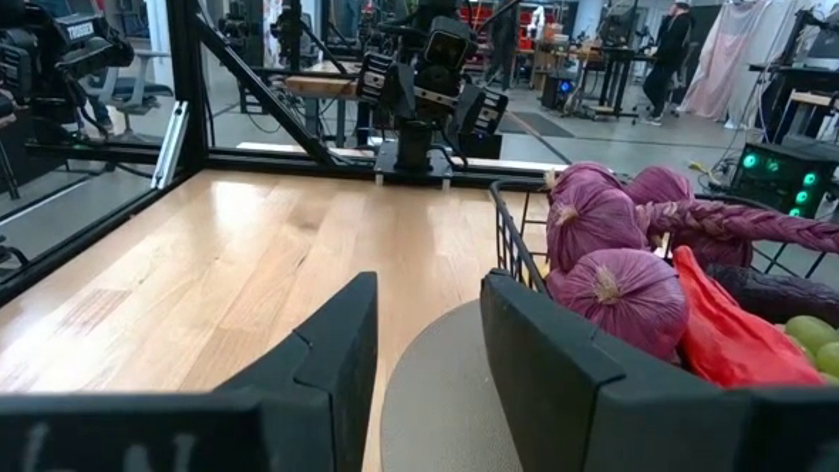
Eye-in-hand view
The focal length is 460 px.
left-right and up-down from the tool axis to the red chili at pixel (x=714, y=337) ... Right by 5 in; down by 2 in
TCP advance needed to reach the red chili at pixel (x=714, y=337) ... 2 in
